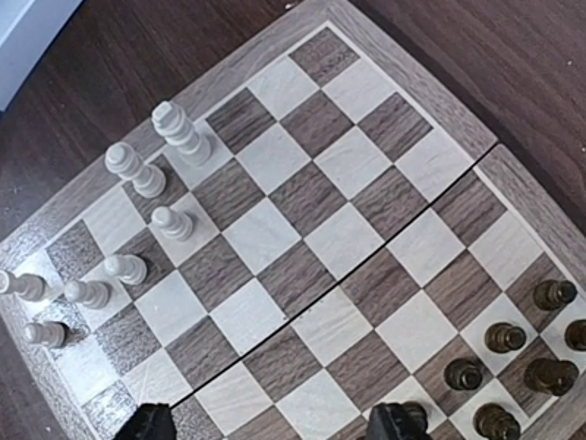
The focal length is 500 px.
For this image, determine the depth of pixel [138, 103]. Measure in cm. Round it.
It's about 31cm away.
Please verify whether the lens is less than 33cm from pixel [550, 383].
yes
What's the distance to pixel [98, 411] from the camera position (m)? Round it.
Close to 0.24m.
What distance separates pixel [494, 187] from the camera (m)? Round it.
0.25m from the camera.
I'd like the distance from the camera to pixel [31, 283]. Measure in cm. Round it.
Pixel [31, 283] sits about 26cm away.
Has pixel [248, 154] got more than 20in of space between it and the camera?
no
